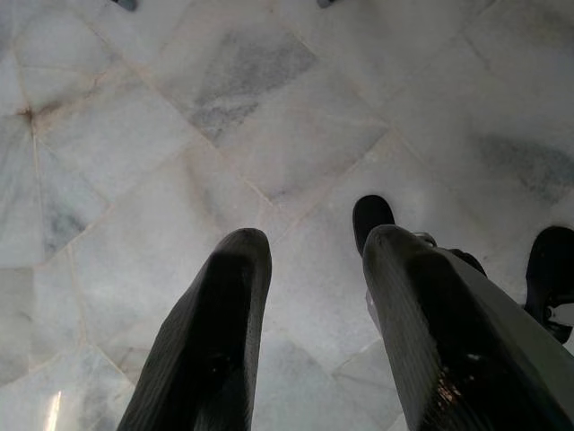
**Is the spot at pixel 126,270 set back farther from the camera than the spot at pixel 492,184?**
Yes.

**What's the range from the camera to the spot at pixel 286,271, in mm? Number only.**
674

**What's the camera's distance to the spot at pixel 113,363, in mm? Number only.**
738

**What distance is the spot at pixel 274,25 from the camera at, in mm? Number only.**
665

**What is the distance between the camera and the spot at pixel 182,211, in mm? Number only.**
703

